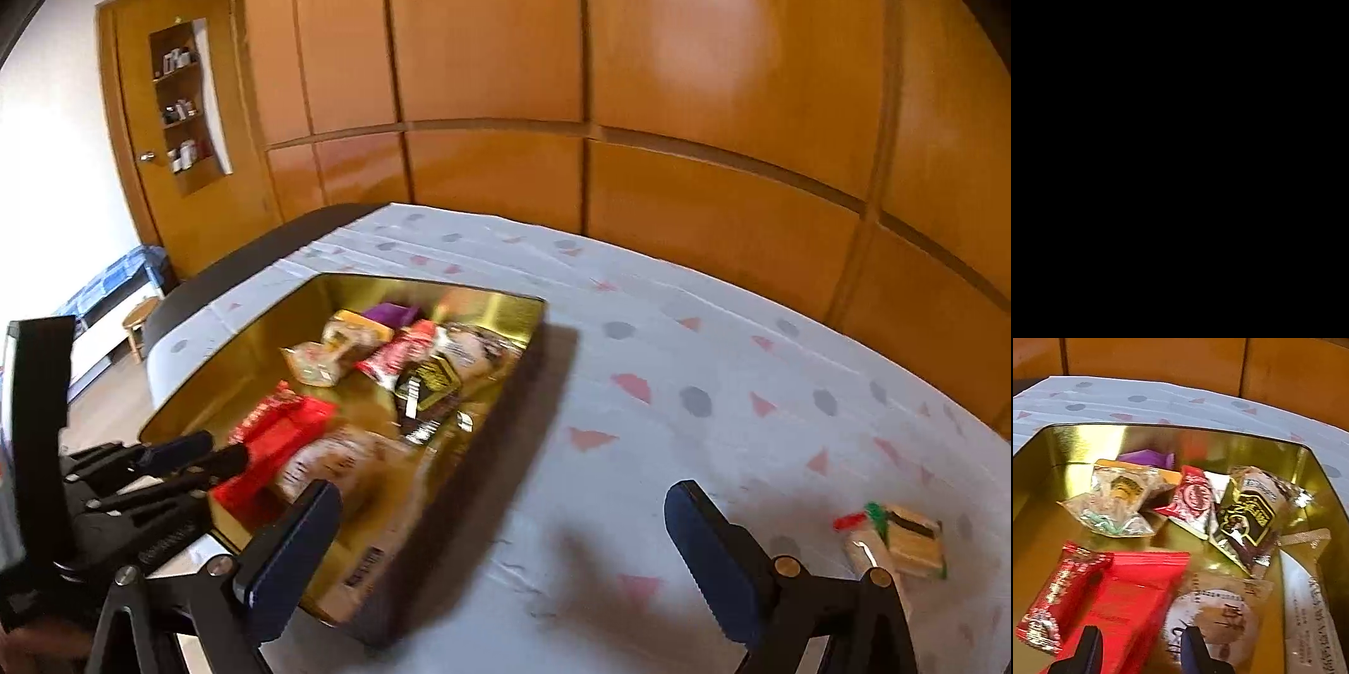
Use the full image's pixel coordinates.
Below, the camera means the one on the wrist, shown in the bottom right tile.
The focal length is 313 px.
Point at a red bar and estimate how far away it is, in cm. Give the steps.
Position in the image: (1062, 599)
Opposite edges: (1044, 585), (1082, 607)
Size in the image = sqrt((1082 - 1044)^2 + (607 - 585)^2) = 44 px
Actual size: about 2.8 cm
Distance = focal length * actual size / size in the image = 313 * 2.8 / 44 = 19.9 cm
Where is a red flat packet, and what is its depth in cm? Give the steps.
Position in the image: (1128, 619)
Opposite edges: (1078, 620), (1154, 648)
Size in the image = sqrt((1154 - 1078)^2 + (648 - 620)^2) = 81 px
Actual size: about 4.6 cm
Distance = focal length * actual size / size in the image = 313 * 4.6 / 81 = 17.8 cm
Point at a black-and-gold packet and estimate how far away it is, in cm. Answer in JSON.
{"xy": [1250, 512], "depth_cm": 22.5}
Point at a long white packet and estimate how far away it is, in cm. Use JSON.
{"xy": [1316, 634], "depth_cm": 16.5}
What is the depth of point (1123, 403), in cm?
44.4
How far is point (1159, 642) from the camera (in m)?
0.17
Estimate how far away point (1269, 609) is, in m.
0.20
